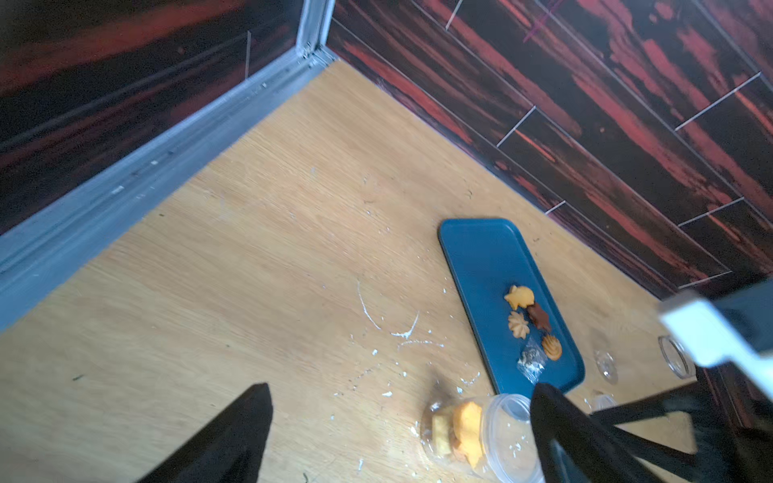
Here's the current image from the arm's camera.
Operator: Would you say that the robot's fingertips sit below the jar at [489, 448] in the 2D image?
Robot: No
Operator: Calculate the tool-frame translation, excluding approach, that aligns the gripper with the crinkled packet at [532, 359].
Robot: Right 215 millimetres; down 255 millimetres
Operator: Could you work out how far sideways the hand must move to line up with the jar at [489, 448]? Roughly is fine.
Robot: Right 75 millimetres
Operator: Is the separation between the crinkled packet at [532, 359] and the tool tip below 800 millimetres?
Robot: Yes
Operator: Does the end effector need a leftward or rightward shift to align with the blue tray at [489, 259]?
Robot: Right
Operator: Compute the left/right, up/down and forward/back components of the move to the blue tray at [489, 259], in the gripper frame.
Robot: Right 175 millimetres; down 163 millimetres; forward 378 millimetres
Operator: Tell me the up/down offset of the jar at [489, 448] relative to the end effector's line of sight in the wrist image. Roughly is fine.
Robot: Down 148 millimetres
